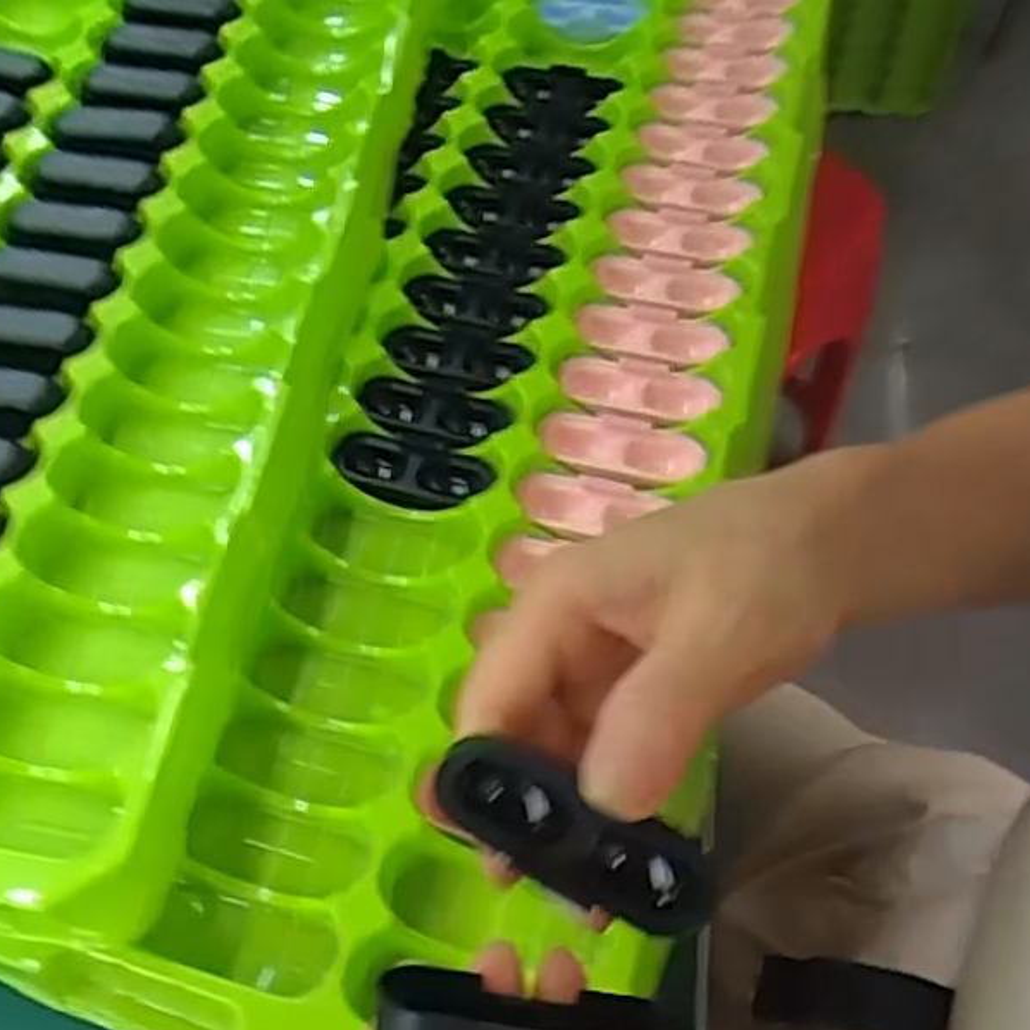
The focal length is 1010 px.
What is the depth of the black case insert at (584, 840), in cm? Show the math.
Endpoints: (442, 760), (711, 915)
Actual size ≈ 6.8 cm
Size in the image = √((711 - 442)² + (915 - 760)²) = 310 px
Distance from the camera = focal length × actual size / size in the image = 1010 × 6.8 / 310 = 22.2 cm
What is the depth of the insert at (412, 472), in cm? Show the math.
Endpoints: (332, 451), (488, 487)
Actual size ≈ 6.4 cm
Size in the image = √((488 - 332)² + (487 - 451)²) = 160 px
Distance from the camera = focal length × actual size / size in the image = 1010 × 6.4 / 160 = 40.4 cm
